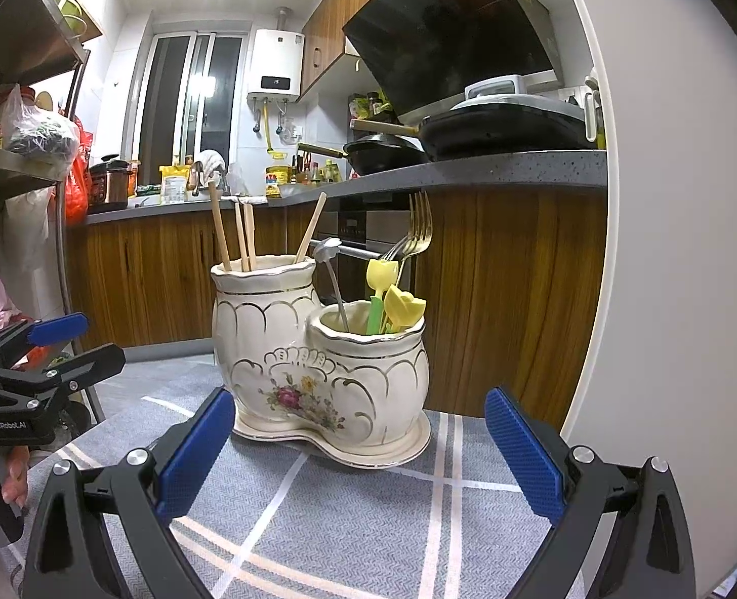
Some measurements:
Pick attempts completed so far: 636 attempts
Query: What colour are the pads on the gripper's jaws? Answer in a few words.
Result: Blue
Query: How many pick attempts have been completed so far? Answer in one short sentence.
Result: So far, 636 attempts have been completed.
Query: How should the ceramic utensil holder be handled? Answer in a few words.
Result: Gently, keeping it upright
Query: Of the grey cloth at 361,530 and point 577,251, which one is farther from the camera?
Result: point 577,251
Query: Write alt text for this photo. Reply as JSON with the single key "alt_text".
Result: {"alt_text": "A robot gripper facing a floral ceramic utensil holder on a checked cloth in a kitchen"}
